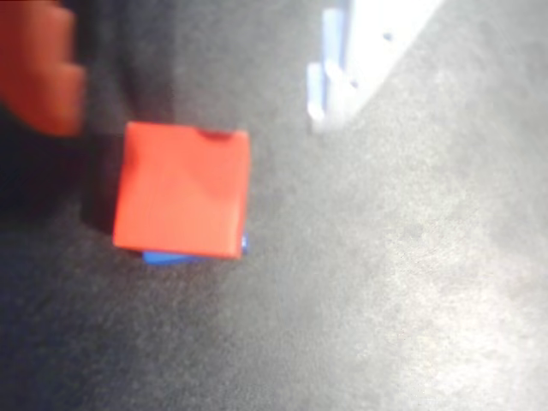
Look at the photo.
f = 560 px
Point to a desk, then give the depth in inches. (411, 283), 4.6 inches
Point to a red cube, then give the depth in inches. (181, 191), 3.8 inches
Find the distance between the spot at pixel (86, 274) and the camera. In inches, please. About 4.3 inches.
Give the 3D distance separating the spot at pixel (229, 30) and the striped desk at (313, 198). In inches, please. Can't see any striped desk.
